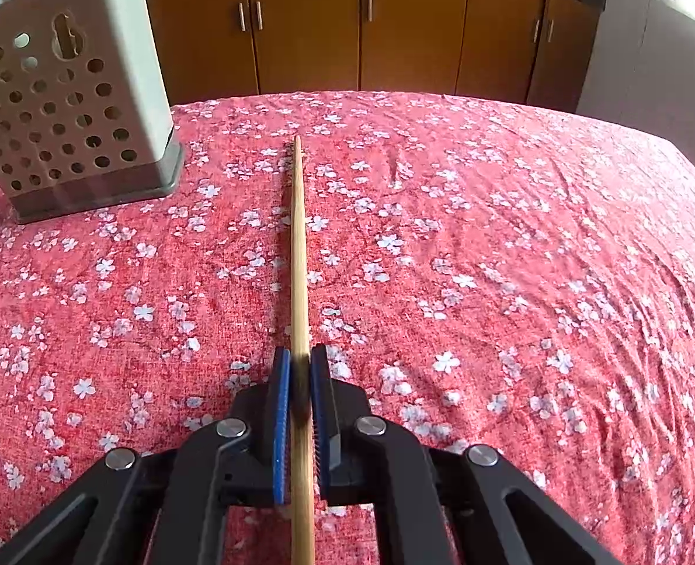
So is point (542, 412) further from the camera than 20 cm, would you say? No
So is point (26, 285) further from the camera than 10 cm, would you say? Yes
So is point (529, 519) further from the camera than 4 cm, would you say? Yes
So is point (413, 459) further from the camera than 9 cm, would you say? No
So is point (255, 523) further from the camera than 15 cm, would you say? No
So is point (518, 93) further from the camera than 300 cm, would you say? No
